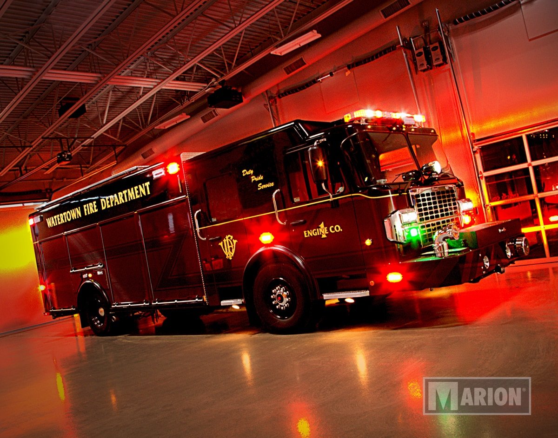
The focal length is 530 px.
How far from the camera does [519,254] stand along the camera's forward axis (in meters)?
7.12

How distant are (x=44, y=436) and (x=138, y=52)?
26.8ft

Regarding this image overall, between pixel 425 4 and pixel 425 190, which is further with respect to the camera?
pixel 425 4

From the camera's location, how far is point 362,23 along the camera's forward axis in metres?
11.0

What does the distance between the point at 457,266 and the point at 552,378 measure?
84.3 inches

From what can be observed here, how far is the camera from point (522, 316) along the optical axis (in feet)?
20.0

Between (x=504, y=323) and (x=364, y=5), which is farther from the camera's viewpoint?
(x=364, y=5)

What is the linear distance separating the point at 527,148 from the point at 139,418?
884 cm

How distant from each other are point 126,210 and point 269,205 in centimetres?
338

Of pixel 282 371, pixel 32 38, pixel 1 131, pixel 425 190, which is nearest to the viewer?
pixel 282 371

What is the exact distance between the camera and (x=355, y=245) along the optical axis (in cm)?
655

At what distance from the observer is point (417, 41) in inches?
435

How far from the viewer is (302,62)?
12.4 m

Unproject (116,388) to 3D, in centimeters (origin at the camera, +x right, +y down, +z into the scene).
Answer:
(-186, 195, 612)

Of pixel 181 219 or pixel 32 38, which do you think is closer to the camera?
pixel 181 219

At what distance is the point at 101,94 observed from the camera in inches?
565

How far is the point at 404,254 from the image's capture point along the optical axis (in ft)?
20.8

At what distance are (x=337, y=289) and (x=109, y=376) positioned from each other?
3162 millimetres

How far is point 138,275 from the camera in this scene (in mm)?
9516

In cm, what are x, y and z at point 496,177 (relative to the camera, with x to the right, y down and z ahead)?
(449, -86, 1100)

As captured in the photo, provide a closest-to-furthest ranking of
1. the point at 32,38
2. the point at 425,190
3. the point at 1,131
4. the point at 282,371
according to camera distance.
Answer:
the point at 282,371 < the point at 425,190 < the point at 32,38 < the point at 1,131

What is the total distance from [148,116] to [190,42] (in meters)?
6.68

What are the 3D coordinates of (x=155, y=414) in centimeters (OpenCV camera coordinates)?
(-112, 177, 482)
